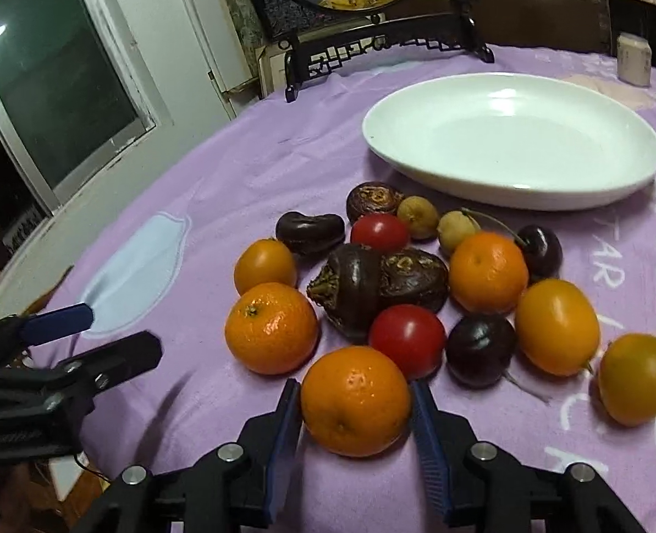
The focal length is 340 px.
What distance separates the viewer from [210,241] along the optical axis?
0.869 ft

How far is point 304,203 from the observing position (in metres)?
0.263

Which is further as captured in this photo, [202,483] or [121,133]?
[121,133]

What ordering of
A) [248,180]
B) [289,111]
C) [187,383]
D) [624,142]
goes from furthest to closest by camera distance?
[289,111]
[248,180]
[624,142]
[187,383]

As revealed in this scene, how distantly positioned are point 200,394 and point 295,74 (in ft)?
2.039

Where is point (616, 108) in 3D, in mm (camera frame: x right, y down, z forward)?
(265, -163, 206)

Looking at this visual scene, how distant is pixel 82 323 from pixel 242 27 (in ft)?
5.552

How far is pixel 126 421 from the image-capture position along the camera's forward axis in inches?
6.23

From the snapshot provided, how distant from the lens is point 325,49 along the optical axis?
568 millimetres

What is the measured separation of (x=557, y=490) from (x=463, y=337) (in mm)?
71

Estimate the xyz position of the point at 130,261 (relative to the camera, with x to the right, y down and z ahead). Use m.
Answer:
(-0.190, -0.009, 0.287)

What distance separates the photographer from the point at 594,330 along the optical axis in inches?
3.85

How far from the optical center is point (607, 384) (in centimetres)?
8.8

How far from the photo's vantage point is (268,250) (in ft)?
0.606

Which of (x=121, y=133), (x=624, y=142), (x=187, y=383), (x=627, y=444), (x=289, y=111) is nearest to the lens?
(x=627, y=444)

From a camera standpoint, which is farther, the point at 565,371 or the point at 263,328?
the point at 263,328

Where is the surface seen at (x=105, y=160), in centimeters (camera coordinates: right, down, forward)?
(-91.0, -45.0, 111.4)

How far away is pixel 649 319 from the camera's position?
0.356ft

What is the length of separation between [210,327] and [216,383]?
0.143 ft

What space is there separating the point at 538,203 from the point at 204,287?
218 millimetres

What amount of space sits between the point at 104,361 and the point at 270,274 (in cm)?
9.7

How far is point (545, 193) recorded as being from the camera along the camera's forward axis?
14.7 cm
